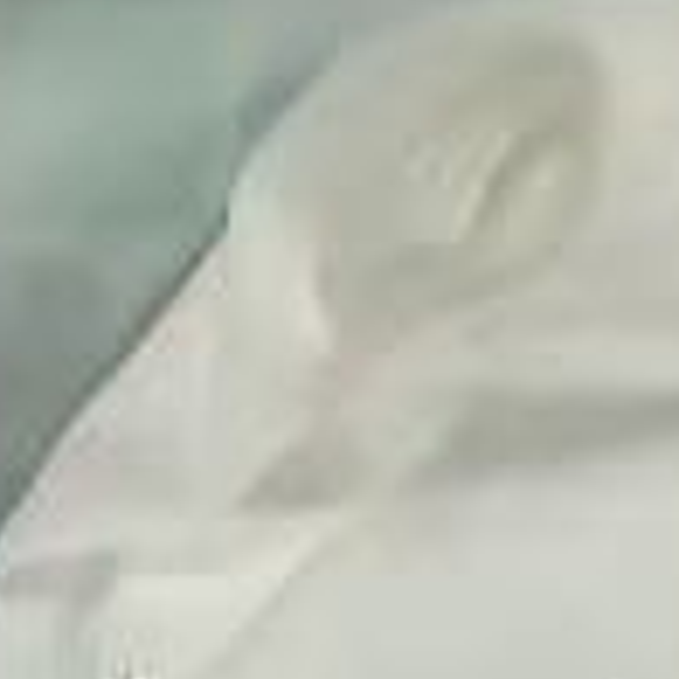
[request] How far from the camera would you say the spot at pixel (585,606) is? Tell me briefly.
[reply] Relative to the camera, the spot at pixel (585,606) sits at a depth of 33.1cm.
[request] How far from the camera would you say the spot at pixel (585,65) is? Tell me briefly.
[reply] Relative to the camera, the spot at pixel (585,65) sits at a depth of 30.3cm.
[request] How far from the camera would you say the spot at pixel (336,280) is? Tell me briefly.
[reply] Relative to the camera, the spot at pixel (336,280) sits at a depth of 28.5cm.
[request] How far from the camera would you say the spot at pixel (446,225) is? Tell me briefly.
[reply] Relative to the camera, the spot at pixel (446,225) sits at a depth of 29.5cm.
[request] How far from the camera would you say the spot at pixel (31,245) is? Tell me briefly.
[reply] Relative to the camera, the spot at pixel (31,245) sits at a depth of 25.7cm.
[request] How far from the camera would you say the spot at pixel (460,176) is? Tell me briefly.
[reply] Relative to the camera, the spot at pixel (460,176) sits at a depth of 29.4cm.
